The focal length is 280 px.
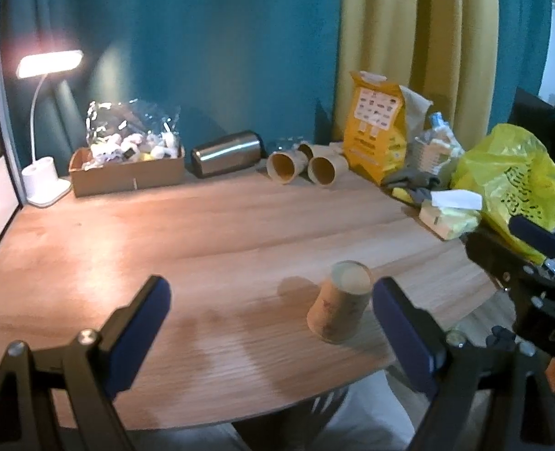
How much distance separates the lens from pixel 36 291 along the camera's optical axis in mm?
292

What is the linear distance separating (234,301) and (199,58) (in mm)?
520

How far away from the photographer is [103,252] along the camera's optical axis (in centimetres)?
38.6

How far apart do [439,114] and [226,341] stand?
0.694 meters

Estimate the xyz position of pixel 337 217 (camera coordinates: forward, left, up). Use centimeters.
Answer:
(53.8, -11.6, 1.6)

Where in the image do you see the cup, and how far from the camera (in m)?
(339, 304), 0.286 m

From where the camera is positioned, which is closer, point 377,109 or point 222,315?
point 222,315

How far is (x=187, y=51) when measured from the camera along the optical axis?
1.688ft

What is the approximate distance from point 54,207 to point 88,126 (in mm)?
187

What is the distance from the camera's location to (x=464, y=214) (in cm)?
48.8

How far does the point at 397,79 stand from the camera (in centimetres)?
71.4

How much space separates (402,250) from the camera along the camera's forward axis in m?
0.467

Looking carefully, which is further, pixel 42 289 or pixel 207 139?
pixel 207 139

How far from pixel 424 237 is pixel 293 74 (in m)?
0.504

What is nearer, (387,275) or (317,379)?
(317,379)

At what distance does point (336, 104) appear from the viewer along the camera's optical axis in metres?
0.754

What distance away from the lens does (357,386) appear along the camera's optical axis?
404 mm

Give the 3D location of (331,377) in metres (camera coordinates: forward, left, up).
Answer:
(0.278, -0.060, -0.170)
